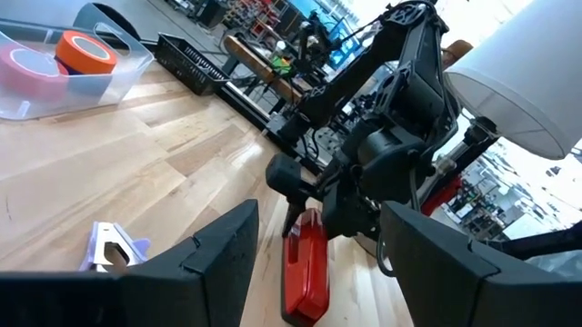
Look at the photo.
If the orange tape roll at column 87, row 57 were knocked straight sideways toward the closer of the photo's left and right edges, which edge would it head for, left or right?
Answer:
left
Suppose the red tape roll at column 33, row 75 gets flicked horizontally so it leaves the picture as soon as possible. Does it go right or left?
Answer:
left
